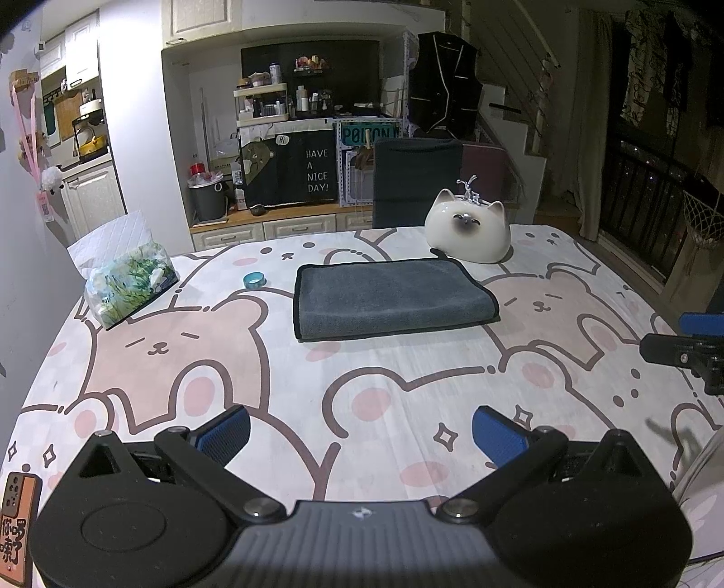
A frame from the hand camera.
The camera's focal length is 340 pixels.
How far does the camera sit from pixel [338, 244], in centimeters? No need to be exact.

It's 66 cm away.

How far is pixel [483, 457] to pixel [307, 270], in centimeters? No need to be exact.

It comes to 40 cm.

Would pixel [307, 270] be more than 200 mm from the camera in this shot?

Yes.

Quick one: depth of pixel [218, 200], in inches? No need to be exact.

About 77 in from the camera.

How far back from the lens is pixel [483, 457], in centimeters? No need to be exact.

Maybe 32 cm.

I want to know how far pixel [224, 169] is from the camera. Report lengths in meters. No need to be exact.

It's 2.05 m away.

